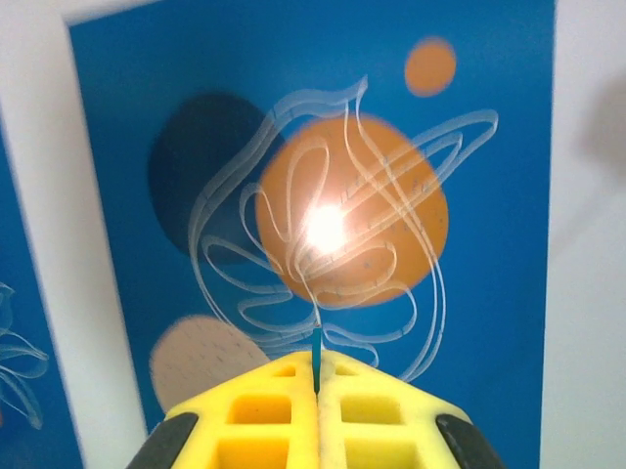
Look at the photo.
> Pick the nearer of the surface at column 146, row 317 and the surface at column 304, row 32.
the surface at column 304, row 32
> Pick the nearer of the surface at column 617, row 234 and the surface at column 194, row 321.
the surface at column 617, row 234
> Pick the nearer of the surface at column 406, row 191 and the surface at column 152, row 323.
the surface at column 406, row 191
> Please tell me the depth of the surface at column 175, row 21 as seen from the camera. (in inches)
13.1 in
> The surface at column 617, row 234 and the surface at column 406, row 191: distance in inches?
5.6 in
